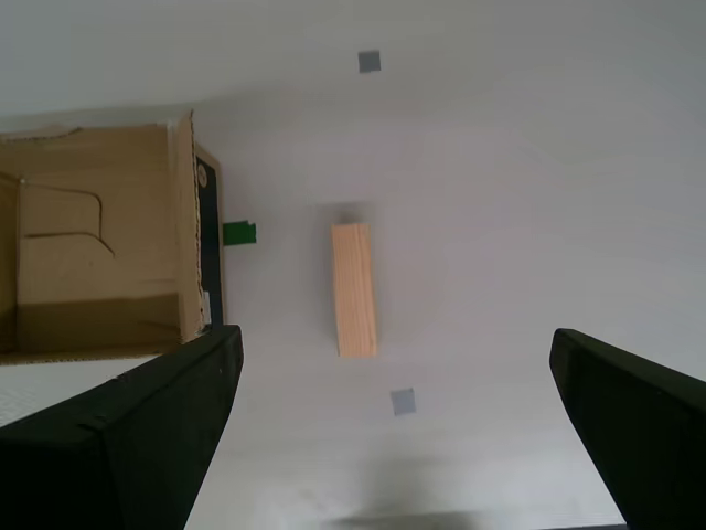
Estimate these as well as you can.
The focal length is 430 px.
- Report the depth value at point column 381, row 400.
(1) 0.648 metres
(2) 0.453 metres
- (2) 0.453 metres
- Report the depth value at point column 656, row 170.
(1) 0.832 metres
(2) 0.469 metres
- (2) 0.469 metres
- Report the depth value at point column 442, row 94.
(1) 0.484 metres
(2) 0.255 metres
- (1) 0.484 metres
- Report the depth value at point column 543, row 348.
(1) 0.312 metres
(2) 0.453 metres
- (2) 0.453 metres
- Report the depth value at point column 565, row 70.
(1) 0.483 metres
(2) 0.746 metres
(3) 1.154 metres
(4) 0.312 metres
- (1) 0.483 metres
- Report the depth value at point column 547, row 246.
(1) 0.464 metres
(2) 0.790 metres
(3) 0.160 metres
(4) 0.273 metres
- (1) 0.464 metres
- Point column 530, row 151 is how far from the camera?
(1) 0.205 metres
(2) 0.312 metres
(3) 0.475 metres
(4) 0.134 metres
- (3) 0.475 metres
